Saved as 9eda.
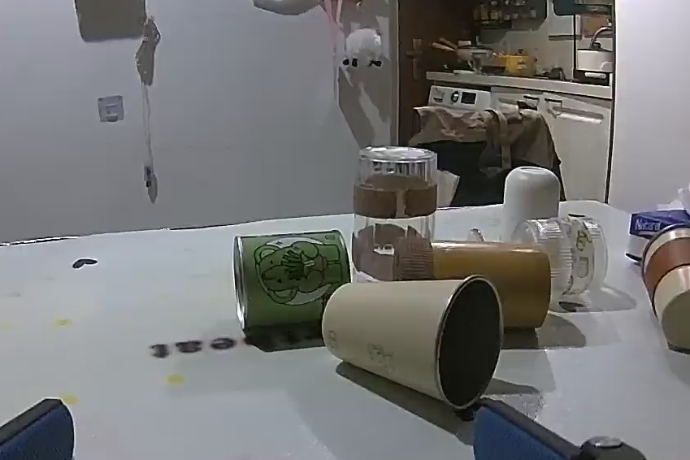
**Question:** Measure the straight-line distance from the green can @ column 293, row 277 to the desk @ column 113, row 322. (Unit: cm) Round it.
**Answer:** 16 centimeters

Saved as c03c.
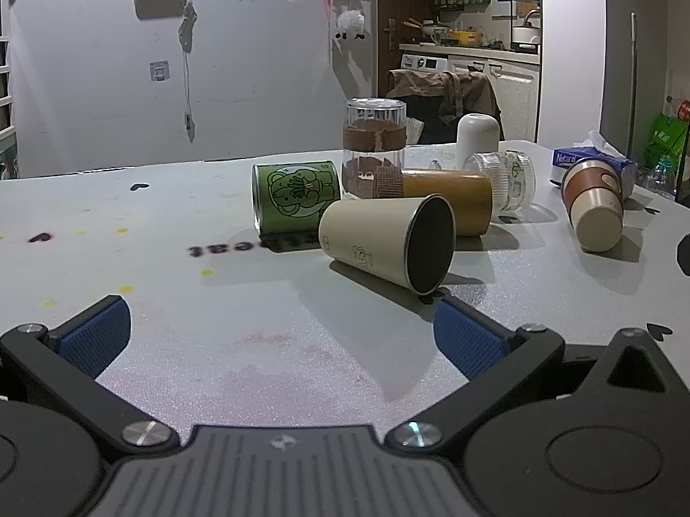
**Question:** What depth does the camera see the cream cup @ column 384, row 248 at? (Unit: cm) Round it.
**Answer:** 35 centimeters

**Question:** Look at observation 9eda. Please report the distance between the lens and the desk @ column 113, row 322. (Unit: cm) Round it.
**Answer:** 50 centimeters

